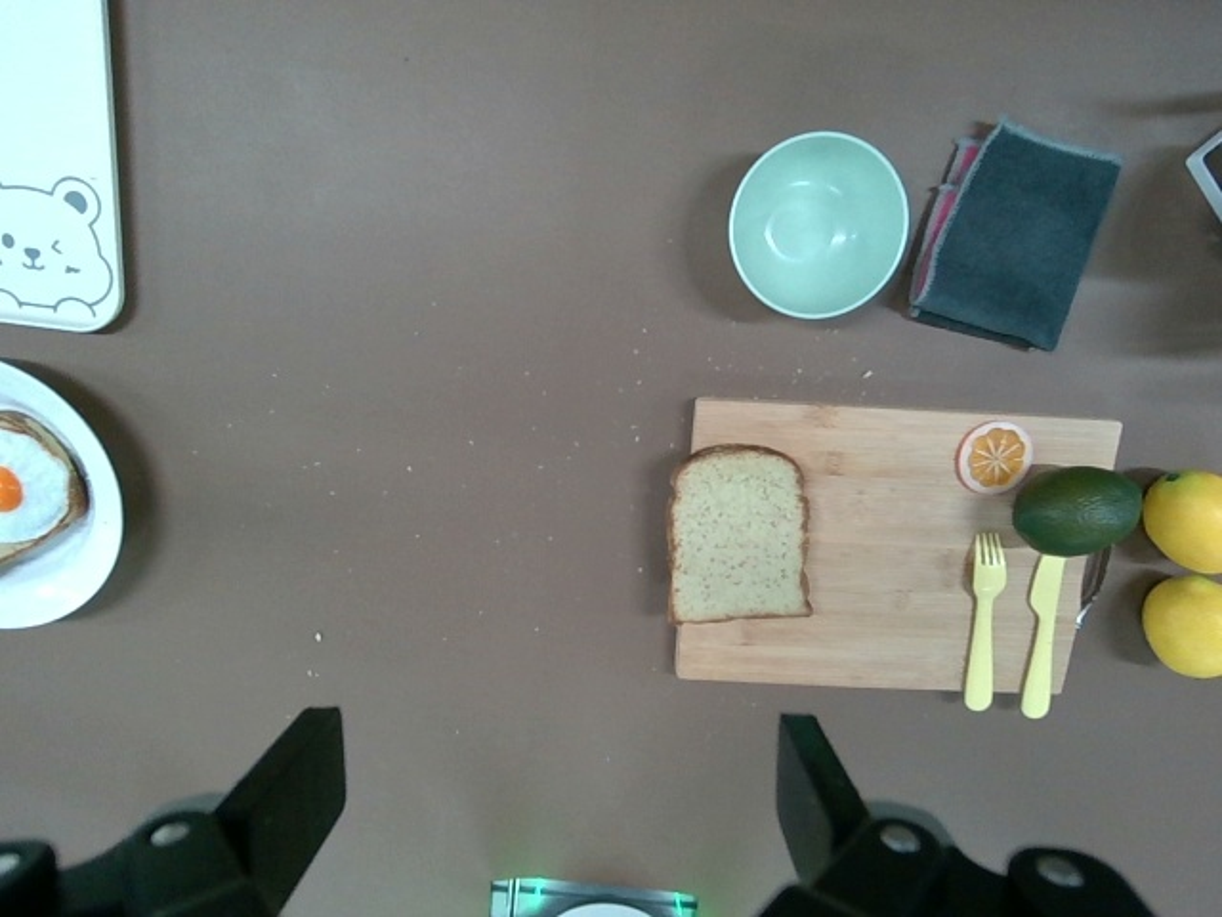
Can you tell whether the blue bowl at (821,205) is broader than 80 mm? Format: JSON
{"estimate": true}
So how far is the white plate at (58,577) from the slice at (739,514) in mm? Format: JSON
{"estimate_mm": 565}
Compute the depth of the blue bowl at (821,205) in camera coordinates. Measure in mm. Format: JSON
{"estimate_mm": 520}
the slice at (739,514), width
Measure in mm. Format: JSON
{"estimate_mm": 105}
